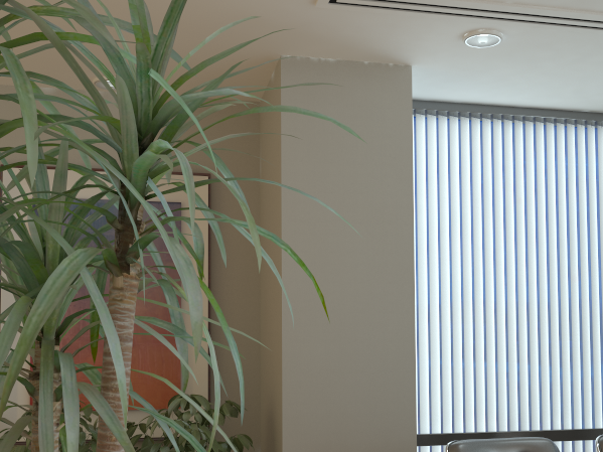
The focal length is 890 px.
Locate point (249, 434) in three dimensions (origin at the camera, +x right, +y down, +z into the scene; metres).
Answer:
(-0.35, 1.38, 5.83)

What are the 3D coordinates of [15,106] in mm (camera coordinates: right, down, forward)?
(-1802, -747, 5905)

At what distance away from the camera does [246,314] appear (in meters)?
5.95

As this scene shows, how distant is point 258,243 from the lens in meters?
1.12

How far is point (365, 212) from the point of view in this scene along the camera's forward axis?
5.23 metres

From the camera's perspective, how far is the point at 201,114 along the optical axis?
1.42 metres

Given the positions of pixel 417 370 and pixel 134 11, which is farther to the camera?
pixel 417 370

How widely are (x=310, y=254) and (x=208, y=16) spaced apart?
1.39 m

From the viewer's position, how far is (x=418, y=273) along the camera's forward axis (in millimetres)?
6009

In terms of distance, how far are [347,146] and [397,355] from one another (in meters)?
1.26

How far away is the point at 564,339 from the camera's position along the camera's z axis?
613 cm

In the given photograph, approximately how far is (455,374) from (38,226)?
492 cm

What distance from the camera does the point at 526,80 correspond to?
5654mm

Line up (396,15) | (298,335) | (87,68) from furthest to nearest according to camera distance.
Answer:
(87,68)
(298,335)
(396,15)

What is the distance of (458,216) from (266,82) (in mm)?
1600

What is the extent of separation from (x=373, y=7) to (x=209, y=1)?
81 cm

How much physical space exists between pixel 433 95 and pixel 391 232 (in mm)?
1230

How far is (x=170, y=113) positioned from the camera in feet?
4.00

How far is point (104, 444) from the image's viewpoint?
1187mm

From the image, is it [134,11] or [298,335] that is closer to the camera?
[134,11]

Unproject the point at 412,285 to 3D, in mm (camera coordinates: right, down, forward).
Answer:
(655, 350, 5213)

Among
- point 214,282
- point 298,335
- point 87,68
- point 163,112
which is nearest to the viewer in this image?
point 163,112

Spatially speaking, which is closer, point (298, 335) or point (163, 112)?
point (163, 112)
